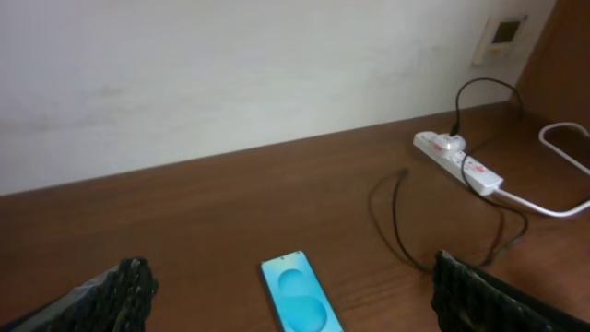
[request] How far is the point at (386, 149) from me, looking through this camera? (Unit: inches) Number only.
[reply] 28
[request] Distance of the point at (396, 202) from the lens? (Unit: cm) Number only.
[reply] 56
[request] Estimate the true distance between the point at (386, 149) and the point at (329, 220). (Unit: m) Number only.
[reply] 0.28
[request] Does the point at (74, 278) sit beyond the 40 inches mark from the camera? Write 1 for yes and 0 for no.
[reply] 0
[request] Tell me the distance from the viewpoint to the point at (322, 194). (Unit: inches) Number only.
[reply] 23
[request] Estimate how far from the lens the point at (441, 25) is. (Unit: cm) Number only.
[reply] 69
